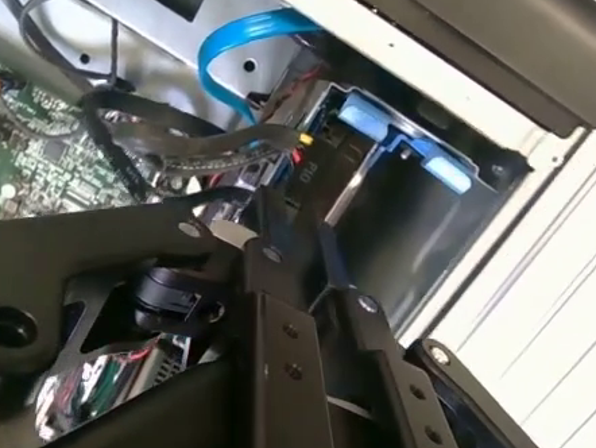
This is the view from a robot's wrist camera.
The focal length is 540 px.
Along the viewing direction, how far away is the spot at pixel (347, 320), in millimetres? Depth: 116 millimetres.
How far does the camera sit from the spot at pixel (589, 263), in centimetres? Somewhere near 35.8 centimetres.
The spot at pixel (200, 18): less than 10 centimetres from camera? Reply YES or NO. NO
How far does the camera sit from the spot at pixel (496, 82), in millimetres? 161 millimetres.
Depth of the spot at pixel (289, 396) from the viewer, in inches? I'd estimate 3.0 inches.
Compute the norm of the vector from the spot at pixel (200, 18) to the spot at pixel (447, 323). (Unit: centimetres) Estimated: 25.8 centimetres.
